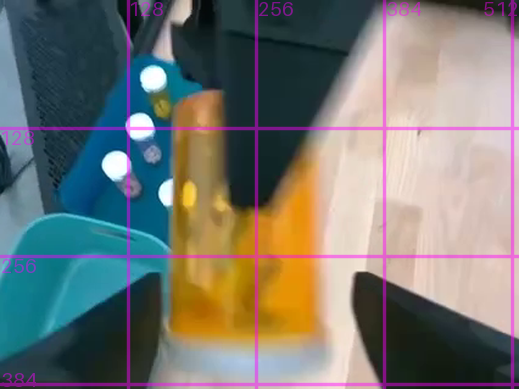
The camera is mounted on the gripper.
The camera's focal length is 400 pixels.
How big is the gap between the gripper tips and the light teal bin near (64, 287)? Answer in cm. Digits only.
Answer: 33.7
